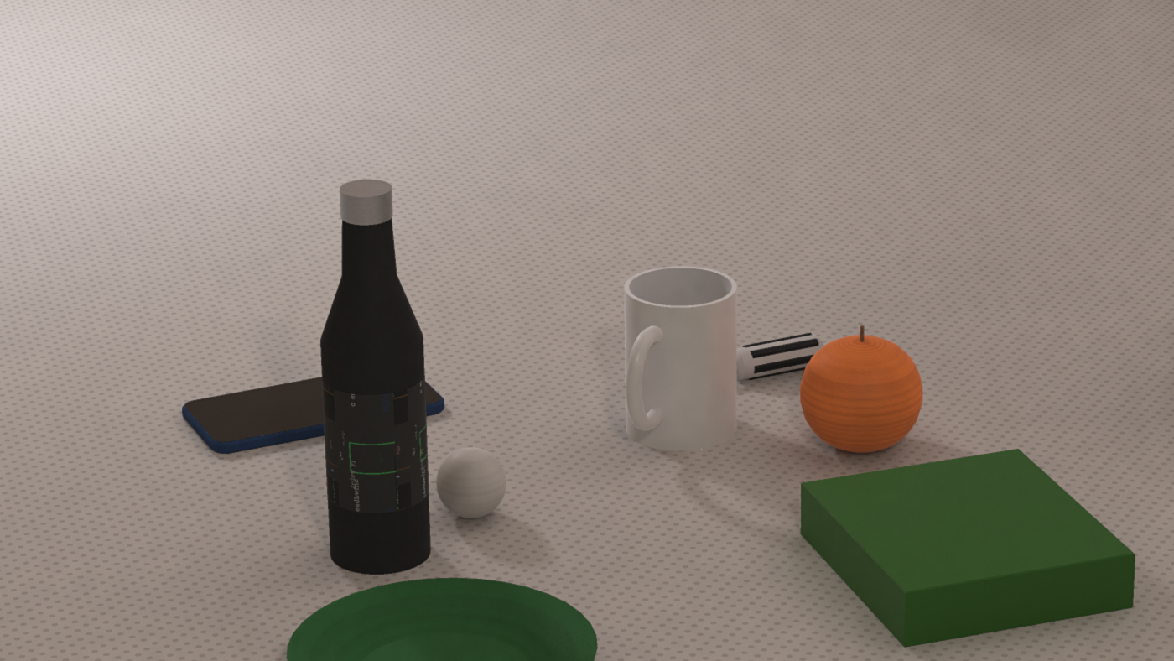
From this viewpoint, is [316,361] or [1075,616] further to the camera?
[316,361]

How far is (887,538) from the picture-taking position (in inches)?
82.31

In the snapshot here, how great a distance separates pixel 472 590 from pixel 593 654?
0.365 feet

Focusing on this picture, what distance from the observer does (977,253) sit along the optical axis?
260.6 cm

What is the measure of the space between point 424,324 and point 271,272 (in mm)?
153

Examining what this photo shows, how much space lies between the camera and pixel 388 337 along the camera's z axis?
6.847ft

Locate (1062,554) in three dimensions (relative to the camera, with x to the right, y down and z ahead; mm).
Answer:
(271, 128, 2068)

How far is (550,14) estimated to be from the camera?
10.347 ft

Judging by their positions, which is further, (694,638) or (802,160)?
(802,160)

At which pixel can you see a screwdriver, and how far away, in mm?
[776, 356], 2394 mm

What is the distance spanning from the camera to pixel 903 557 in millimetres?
2068

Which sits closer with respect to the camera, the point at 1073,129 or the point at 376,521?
the point at 376,521

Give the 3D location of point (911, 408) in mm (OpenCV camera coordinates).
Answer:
(202, 49, 2262)

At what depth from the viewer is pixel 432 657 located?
2.030 meters

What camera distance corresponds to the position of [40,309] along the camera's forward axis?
2.535 metres

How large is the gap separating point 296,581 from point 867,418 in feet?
1.234

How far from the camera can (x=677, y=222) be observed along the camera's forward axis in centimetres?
267.4

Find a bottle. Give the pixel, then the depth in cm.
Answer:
[374,398], 209.5 cm

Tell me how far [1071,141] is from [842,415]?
64.7 cm
